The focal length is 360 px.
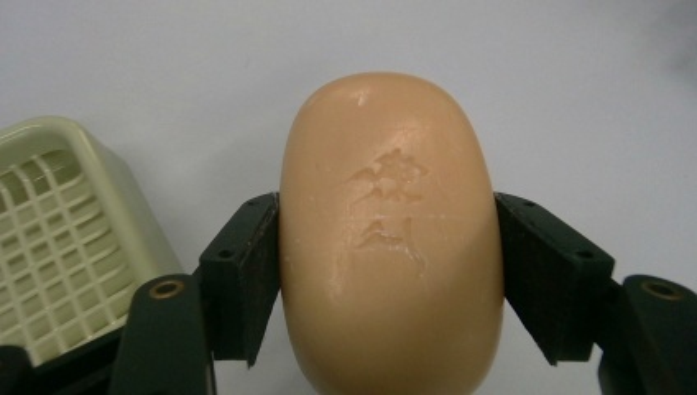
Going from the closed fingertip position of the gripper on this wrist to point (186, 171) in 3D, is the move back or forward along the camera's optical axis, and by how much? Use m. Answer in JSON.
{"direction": "forward", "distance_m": 0.066}

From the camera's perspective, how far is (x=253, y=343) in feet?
0.24

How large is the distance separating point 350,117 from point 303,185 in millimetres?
20

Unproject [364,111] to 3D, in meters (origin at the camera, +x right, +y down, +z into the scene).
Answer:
(0.004, -0.021, 0.085)

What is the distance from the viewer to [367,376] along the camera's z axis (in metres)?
0.07

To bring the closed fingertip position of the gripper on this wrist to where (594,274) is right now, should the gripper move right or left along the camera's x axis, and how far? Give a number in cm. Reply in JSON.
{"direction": "right", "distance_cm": 3.5}

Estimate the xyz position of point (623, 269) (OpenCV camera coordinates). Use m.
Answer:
(0.131, 0.034, 0.169)

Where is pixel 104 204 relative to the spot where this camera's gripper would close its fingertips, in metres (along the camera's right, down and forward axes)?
(-0.104, -0.005, 0.023)

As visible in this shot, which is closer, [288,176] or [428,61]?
[288,176]

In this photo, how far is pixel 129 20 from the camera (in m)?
0.22

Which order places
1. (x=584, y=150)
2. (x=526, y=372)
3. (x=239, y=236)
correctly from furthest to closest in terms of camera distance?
1. (x=584, y=150)
2. (x=526, y=372)
3. (x=239, y=236)

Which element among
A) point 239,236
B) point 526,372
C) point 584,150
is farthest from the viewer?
point 584,150

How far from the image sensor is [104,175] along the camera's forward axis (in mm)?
142

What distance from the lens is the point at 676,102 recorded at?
213 mm

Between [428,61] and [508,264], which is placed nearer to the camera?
[508,264]

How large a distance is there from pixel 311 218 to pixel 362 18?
193 millimetres

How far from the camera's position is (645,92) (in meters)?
0.21

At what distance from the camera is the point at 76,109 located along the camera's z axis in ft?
0.63

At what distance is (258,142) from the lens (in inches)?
7.43

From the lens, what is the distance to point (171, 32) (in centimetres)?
21.8

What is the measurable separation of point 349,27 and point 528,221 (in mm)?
189

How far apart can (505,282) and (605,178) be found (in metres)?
0.14

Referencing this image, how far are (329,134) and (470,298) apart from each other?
4.9cm

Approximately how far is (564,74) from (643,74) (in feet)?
0.17

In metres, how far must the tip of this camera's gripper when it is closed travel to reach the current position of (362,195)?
0.04

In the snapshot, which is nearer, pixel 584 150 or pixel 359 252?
pixel 359 252

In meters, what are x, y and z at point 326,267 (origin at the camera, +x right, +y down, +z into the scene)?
(-0.005, 0.015, 0.076)
